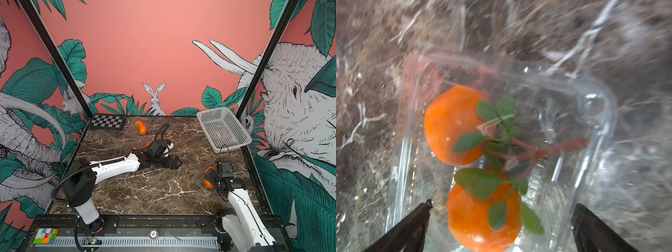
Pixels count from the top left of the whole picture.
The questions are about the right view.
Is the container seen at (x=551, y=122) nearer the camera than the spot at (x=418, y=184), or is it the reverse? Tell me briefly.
the container seen at (x=551, y=122)
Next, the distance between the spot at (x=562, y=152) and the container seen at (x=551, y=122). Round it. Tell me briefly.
Roughly 3 cm.
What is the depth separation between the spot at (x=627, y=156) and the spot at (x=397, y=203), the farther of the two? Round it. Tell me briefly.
Around 7 cm, I think.
